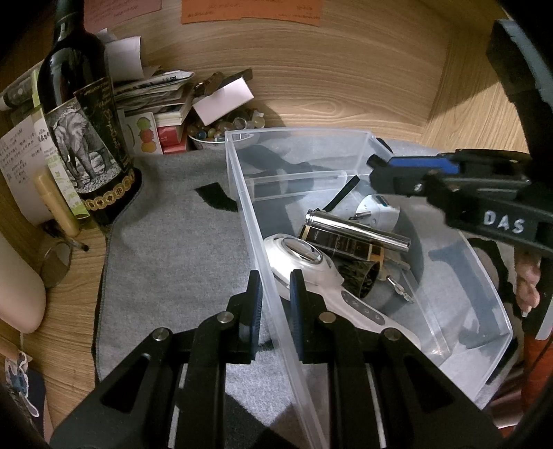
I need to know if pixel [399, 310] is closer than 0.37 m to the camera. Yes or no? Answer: yes
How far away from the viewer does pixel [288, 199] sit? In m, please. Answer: It's 0.23 m away.
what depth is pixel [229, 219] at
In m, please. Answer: Looks like 0.21 m.
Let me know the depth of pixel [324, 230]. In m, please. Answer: Close to 0.19 m.
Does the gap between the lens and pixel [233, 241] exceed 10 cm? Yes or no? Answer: yes
